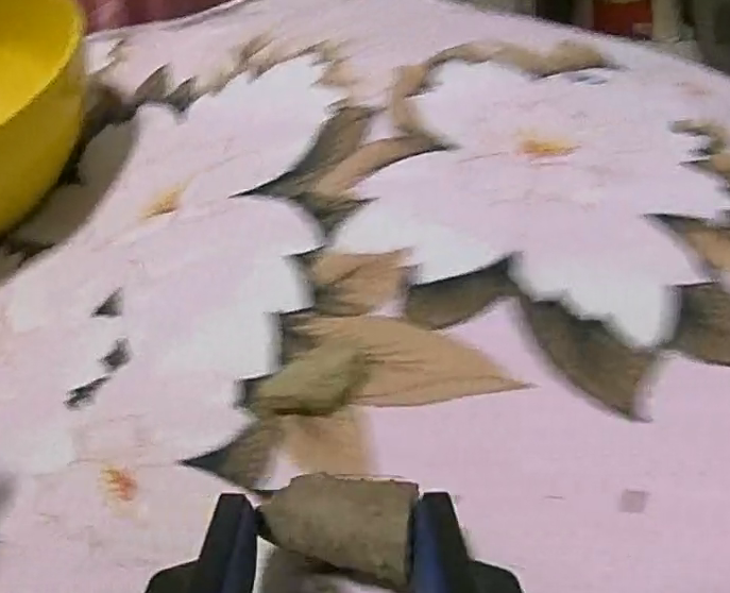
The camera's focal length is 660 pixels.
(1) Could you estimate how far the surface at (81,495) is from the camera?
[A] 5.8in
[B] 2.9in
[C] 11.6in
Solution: [A]
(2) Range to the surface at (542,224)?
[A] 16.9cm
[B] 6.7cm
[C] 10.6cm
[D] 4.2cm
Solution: [A]
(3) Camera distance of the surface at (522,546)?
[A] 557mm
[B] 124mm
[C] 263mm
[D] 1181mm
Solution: [B]
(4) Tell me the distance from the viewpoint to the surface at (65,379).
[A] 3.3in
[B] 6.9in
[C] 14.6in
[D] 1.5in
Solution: [B]
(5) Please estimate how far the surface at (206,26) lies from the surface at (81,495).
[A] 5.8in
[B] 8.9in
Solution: [B]
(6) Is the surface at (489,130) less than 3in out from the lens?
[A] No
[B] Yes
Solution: [A]
